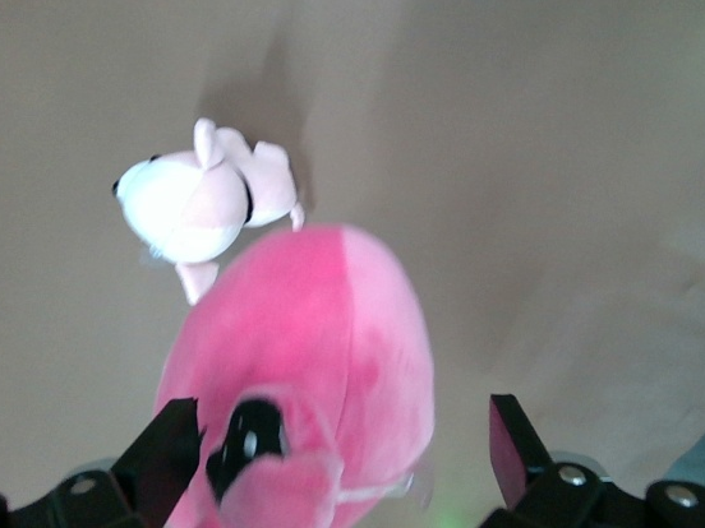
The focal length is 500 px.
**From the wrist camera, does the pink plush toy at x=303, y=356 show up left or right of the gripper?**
left

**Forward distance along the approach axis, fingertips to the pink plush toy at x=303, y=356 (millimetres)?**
about 27 millimetres

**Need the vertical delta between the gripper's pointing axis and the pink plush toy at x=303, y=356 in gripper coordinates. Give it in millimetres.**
6 millimetres up

